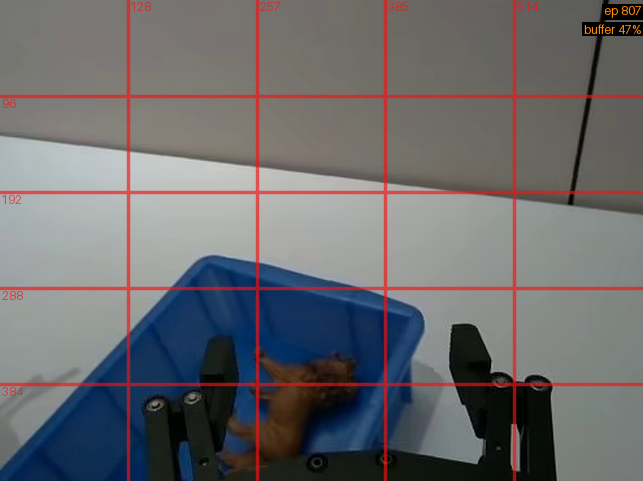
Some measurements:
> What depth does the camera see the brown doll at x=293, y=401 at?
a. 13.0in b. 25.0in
a.
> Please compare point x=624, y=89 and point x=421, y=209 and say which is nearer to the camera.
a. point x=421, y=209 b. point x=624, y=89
b.
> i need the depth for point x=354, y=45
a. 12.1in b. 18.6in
b.
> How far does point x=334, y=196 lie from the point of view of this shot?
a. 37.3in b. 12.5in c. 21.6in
c.
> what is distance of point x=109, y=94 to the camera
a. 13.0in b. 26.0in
b.
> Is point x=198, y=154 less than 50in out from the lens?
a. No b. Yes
b.
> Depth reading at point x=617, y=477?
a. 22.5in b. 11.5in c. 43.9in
b.
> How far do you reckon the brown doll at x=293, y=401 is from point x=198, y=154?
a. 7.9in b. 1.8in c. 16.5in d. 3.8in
c.
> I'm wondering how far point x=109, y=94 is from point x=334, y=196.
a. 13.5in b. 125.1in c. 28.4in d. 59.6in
a.
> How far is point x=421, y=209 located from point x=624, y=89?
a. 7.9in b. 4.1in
a.
